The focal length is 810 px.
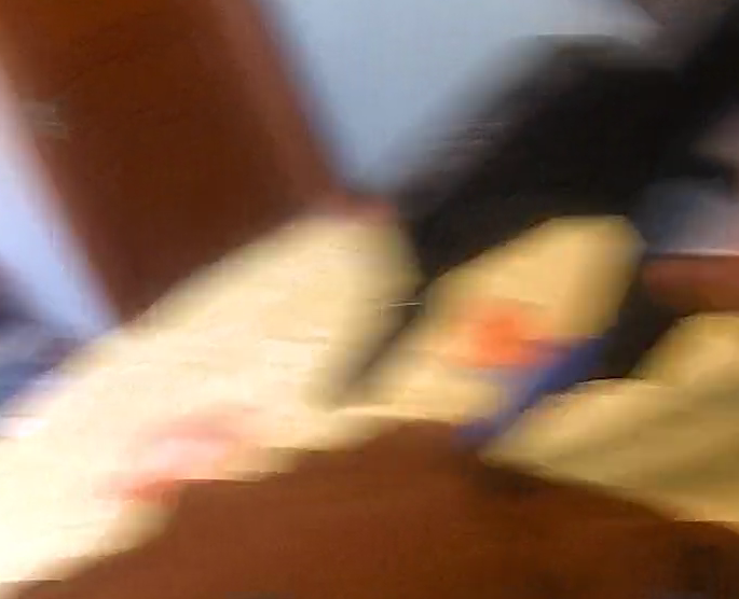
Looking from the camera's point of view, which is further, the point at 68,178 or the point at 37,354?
the point at 68,178

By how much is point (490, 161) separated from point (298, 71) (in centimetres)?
154.5

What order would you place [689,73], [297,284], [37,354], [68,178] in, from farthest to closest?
[68,178] > [37,354] > [297,284] > [689,73]

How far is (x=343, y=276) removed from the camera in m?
0.703

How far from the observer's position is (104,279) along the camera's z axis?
2.517 meters

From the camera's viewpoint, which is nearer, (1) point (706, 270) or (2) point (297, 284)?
(1) point (706, 270)

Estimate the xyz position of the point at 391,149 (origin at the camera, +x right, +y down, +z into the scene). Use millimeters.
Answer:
(38, -298, 1579)

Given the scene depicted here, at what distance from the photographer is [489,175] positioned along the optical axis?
0.207 metres

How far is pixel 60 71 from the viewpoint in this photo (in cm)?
242.4

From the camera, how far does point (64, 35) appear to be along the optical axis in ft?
7.927

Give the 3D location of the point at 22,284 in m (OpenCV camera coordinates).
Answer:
(-1.087, -0.073, 2.363)

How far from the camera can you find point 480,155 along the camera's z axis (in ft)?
0.665

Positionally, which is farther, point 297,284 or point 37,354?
point 37,354

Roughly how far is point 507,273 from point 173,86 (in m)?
2.337

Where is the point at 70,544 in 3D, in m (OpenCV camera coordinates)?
(-0.186, 0.143, 0.453)

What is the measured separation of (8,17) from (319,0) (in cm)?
138.1

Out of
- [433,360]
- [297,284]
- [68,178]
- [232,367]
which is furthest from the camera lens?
[68,178]

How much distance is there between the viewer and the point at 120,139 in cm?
254.6

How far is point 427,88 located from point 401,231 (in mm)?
1230

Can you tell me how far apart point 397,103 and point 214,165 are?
137.2 centimetres

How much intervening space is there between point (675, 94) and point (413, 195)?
74 millimetres

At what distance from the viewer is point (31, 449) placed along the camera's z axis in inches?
26.12

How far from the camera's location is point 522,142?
0.661 ft
